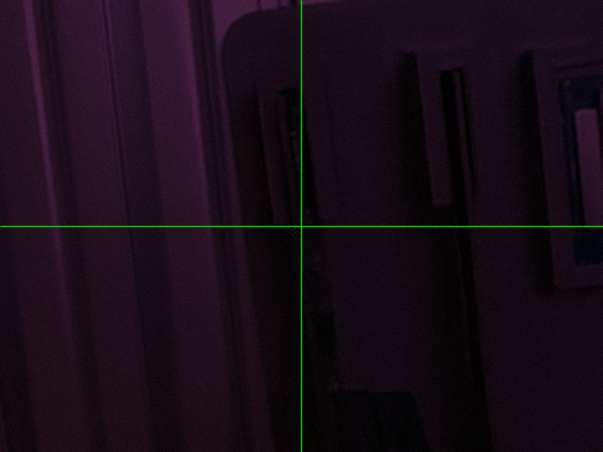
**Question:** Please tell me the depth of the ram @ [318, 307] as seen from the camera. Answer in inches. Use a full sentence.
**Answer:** In this image, the depth of the ram @ [318, 307] is roughly 8.6 inches.

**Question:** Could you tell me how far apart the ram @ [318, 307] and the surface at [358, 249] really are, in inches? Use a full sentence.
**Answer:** The straight-line distance between the ram @ [318, 307] and the surface at [358, 249] is 0.9 inches.

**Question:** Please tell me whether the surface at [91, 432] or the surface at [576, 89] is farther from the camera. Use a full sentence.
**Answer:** For the surface at [91, 432] versus the surface at [576, 89], the deeper object is the surface at [91, 432].

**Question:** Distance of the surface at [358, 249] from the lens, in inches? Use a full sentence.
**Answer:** The surface at [358, 249] appears at a camera distance of 9.1 inches.

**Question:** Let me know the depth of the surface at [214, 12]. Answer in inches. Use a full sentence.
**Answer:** The camera sees the surface at [214, 12] at a depth of 9.1 inches.

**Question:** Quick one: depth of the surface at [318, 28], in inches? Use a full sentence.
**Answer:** The camera sees the surface at [318, 28] at a depth of 8.9 inches.

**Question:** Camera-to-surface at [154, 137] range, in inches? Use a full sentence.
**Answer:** The camera's distance to the surface at [154, 137] comes out to 9.3 inches.

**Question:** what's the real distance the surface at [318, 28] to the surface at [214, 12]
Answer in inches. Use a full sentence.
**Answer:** The straight-line distance between the surface at [318, 28] and the surface at [214, 12] is 1.1 inches.

